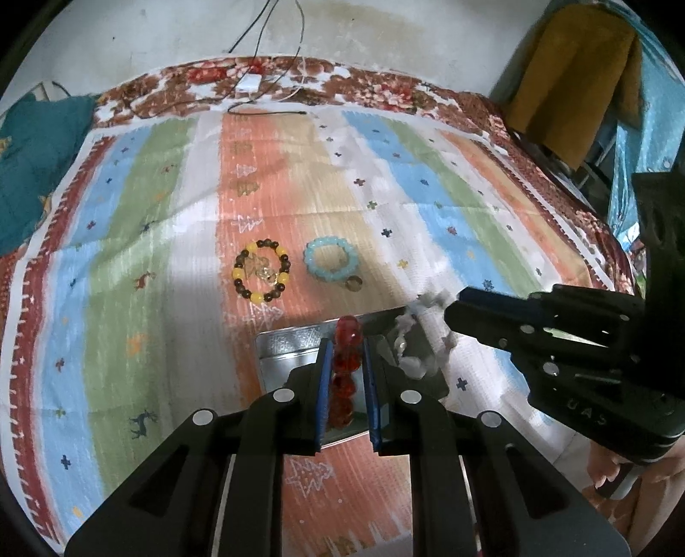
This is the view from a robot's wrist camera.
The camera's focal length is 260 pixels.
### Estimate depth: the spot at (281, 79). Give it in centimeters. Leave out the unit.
63.4

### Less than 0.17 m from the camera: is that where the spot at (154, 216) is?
no

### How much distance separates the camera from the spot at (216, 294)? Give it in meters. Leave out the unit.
0.262

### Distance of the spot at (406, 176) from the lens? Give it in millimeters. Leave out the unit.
475

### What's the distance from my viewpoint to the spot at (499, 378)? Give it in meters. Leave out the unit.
0.277

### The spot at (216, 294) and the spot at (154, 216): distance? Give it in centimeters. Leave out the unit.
16.9

